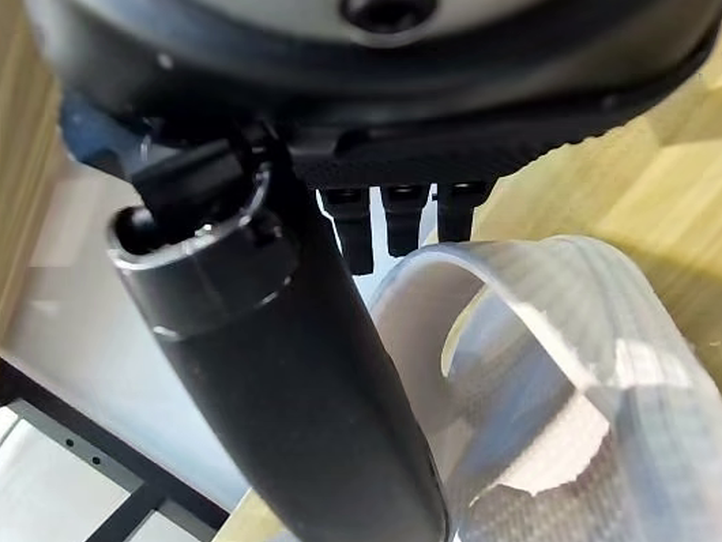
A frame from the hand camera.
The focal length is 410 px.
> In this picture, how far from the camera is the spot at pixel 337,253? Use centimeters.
approximately 6.9 cm
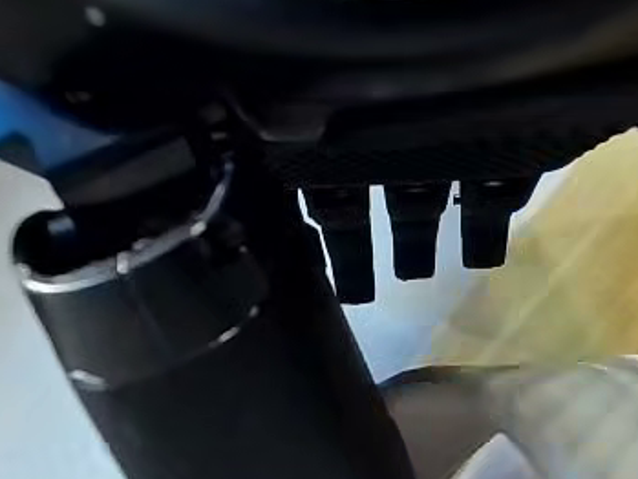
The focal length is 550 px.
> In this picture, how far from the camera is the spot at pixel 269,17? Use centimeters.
approximately 4.8 cm
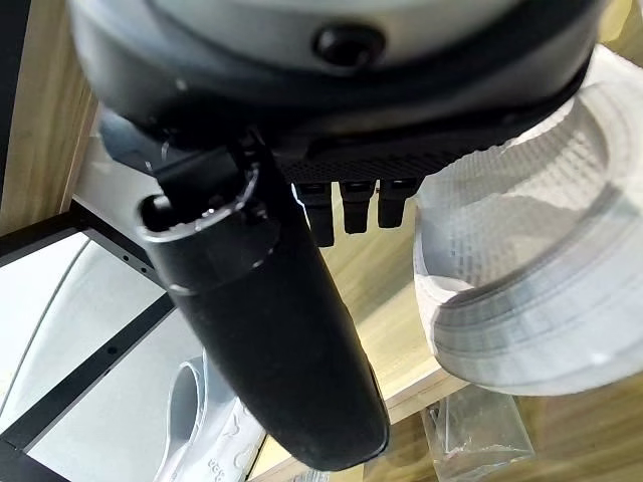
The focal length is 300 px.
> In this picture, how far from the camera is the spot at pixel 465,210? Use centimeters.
approximately 12.6 cm
